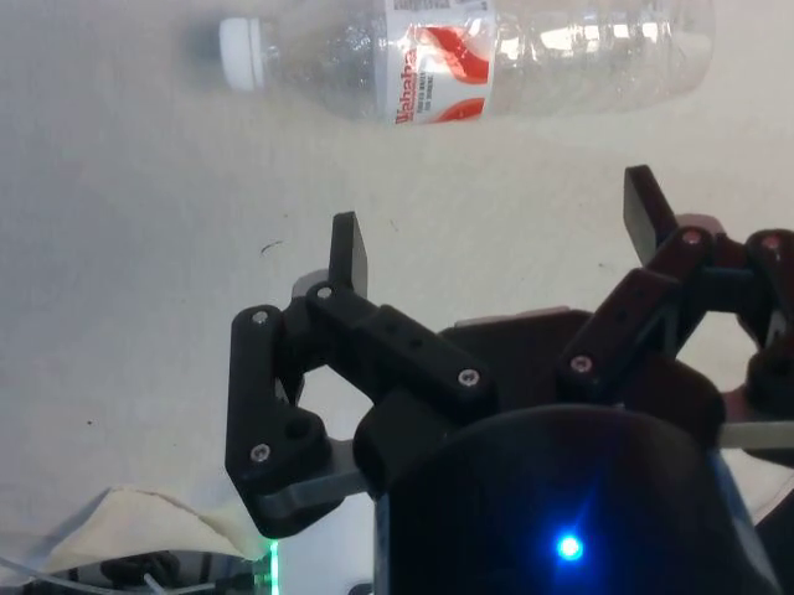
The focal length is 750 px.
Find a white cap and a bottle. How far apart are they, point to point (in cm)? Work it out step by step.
White cap: pixel (243, 52), depth ≈ 33.9 cm
Bottle: pixel (484, 56), depth ≈ 33.6 cm
Offset across the image ≈ 10.7 cm
Depth offset = 33.9 - 33.6 = 0.3 cm
Distance = √(offset across the image² + depth offset²) = √(10.7² + 0.3²) = 10.7 cm
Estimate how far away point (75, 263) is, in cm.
46.1
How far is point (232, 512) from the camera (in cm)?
64.6
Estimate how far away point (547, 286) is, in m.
0.531
